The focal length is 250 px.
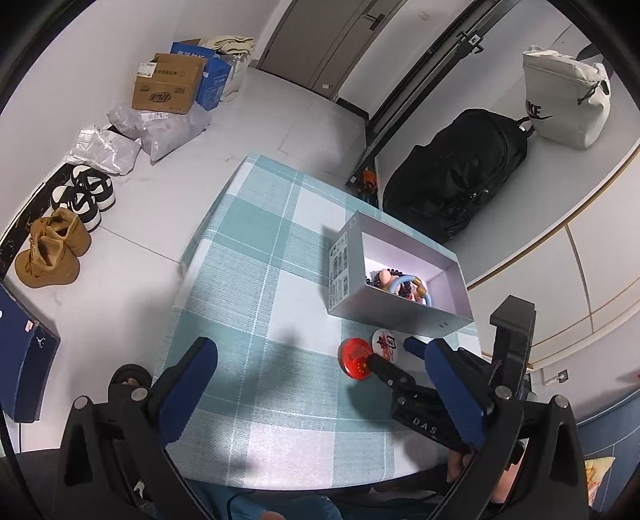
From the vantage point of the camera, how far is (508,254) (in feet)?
1.393

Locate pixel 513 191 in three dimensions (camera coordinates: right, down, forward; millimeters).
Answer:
(471, -196, 436)

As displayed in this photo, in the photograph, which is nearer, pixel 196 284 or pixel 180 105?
pixel 196 284

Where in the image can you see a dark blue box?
(24, 368)

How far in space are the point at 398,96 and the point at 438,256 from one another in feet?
6.611

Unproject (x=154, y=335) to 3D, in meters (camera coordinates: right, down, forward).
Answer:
(-0.406, 0.153, 0.493)

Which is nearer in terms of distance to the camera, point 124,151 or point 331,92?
point 124,151

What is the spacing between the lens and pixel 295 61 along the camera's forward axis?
1.683 m

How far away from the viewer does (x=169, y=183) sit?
2.328 ft

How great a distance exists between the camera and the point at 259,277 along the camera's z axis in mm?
227

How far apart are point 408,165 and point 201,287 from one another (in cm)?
66.4

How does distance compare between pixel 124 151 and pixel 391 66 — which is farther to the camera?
pixel 391 66

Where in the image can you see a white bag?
(564, 100)

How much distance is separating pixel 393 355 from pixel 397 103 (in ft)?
6.748

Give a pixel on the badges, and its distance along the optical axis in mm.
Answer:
(358, 358), 226 mm

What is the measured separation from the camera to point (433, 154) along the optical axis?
54.1cm

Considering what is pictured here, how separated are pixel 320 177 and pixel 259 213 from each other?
3.165ft

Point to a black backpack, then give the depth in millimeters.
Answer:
[456,172], 458 millimeters

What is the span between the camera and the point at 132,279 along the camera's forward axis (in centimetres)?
51.9

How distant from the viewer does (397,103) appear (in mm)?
1582

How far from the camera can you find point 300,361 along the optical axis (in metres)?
0.204
